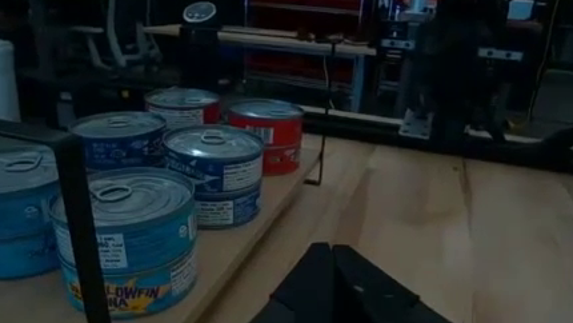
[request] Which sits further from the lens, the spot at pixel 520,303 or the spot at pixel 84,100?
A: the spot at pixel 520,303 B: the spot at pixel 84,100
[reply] B
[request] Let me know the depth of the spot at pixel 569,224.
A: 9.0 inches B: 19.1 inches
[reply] B
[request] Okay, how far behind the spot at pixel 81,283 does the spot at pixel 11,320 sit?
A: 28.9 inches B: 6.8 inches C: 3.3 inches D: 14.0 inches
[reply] C
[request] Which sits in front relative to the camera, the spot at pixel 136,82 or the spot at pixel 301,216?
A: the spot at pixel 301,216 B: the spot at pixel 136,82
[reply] A
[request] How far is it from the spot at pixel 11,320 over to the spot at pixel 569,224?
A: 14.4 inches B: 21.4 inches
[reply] B
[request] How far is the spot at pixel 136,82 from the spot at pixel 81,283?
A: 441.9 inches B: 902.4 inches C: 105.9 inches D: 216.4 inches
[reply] C
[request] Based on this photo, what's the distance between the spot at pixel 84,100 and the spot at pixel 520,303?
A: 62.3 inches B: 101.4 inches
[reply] B
